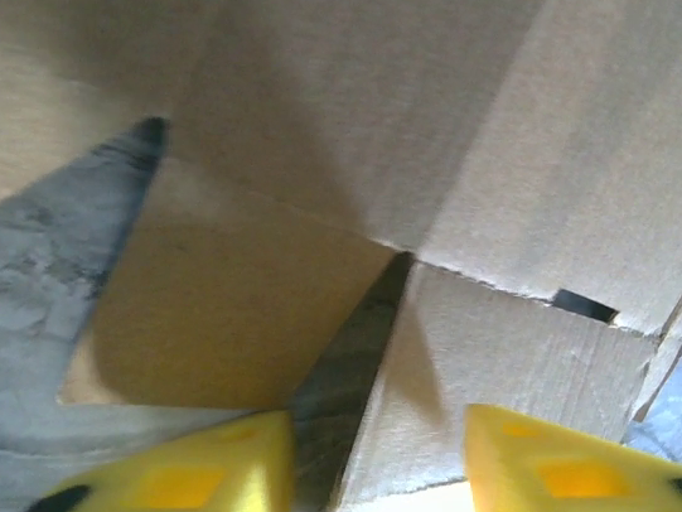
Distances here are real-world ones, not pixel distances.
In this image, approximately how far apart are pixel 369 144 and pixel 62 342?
0.164ft

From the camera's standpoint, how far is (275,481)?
0.266 feet

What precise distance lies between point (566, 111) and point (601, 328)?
0.077m

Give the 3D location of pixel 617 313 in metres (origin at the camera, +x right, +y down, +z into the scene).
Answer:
(0.083, 0.017, 0.143)

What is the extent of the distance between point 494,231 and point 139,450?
0.073m

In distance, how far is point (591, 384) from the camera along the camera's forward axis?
0.153 m

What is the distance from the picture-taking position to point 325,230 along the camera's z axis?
7.7cm

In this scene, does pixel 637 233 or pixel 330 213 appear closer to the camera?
pixel 330 213

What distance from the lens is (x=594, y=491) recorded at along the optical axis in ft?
0.226

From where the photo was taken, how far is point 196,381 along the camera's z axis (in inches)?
3.09

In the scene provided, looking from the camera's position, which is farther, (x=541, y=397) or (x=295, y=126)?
(x=541, y=397)

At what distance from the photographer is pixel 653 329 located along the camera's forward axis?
165 mm

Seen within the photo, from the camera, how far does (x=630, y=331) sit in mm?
155

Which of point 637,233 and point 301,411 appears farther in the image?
point 637,233

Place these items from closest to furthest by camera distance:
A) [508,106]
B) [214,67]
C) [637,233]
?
[214,67]
[508,106]
[637,233]

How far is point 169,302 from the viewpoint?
7.1 cm

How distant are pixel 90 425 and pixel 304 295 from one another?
0.036 m

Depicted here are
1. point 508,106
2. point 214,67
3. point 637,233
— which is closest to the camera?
point 214,67

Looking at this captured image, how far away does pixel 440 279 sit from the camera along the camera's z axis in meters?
0.092

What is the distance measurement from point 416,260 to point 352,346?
0.065ft

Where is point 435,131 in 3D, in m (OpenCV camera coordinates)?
(0.015, -0.020, 0.079)

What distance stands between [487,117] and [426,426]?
68 millimetres

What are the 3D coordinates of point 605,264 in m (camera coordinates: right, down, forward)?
(0.070, 0.002, 0.127)
